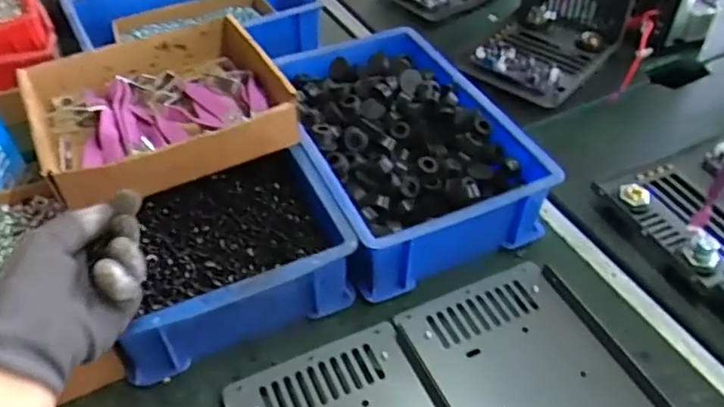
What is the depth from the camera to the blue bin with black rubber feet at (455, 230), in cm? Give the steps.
Edge pixels: (386, 30), (470, 260)
Real size parallel to the image plane ≈ 25.6 cm
Size in pixels = √((470 − 386)² + (260 − 30)²) = 245 px
Focal length ≈ 600 px
Depth = focal length × real size ÷ size in pixels = 600 × 25.6 ÷ 245 = 62.7 cm
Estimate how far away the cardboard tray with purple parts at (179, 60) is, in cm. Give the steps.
Edge pixels: (33, 147), (288, 80)
Real size parallel to the image plane ≈ 25.2 cm
Size in pixels = √((288 − 33)² + (147 − 80)²) = 264 px
Depth = focal length × real size ÷ size in pixels = 600 × 25.2 ÷ 264 = 57.3 cm
